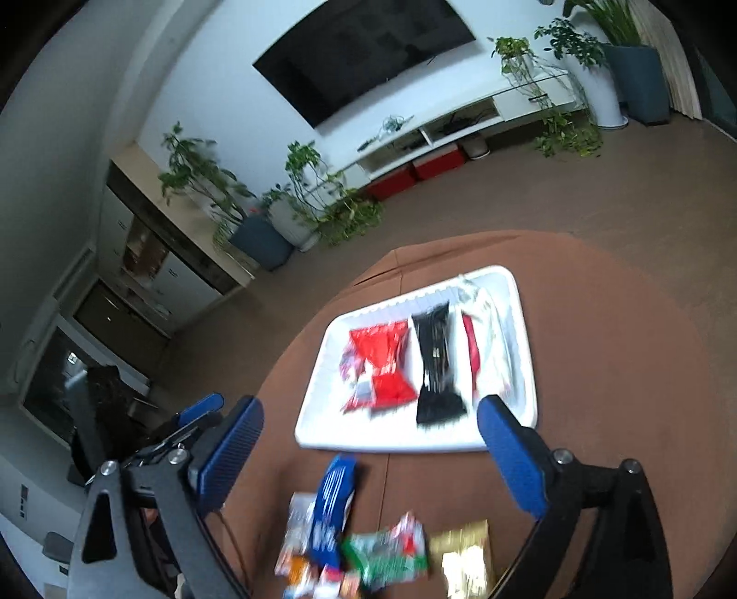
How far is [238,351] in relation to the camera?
2.116 m

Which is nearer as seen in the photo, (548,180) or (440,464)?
(440,464)

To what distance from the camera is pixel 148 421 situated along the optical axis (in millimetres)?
2915

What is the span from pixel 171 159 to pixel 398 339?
287.3 centimetres

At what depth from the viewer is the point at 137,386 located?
11.642ft

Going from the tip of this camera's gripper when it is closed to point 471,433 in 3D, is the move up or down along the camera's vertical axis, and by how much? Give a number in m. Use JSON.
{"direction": "down", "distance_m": 0.071}

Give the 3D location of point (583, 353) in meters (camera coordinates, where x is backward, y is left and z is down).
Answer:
(-0.223, -0.215, 0.035)

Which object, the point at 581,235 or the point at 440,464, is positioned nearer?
the point at 440,464

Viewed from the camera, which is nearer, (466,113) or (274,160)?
(466,113)

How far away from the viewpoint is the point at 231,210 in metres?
2.276

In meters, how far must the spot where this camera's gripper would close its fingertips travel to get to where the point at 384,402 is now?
0.196

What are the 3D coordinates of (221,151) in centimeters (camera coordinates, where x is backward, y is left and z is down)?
(-198.6, 135.7, -153.0)

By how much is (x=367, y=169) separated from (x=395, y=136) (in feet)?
1.173

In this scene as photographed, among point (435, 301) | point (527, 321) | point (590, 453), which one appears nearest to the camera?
point (590, 453)

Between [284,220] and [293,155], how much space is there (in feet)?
1.884

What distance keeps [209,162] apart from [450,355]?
268.4cm

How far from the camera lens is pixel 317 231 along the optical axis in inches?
92.29

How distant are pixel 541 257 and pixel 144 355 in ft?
18.325

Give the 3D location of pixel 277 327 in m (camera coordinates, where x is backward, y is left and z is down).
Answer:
(-1.905, 0.649, 0.060)

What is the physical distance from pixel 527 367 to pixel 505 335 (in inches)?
2.20

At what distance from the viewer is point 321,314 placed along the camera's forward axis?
0.574 m

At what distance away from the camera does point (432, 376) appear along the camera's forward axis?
0.953 ft

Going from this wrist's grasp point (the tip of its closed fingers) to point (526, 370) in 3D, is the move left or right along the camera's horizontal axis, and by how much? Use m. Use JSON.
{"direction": "right", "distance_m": 0.142}

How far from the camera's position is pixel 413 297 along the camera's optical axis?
377 mm

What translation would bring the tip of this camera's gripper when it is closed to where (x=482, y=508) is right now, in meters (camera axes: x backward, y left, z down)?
(-0.070, -0.101, 0.137)

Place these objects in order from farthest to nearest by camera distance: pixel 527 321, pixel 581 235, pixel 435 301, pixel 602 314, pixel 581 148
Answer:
pixel 581 148, pixel 581 235, pixel 435 301, pixel 527 321, pixel 602 314

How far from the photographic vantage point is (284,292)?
7.139 feet
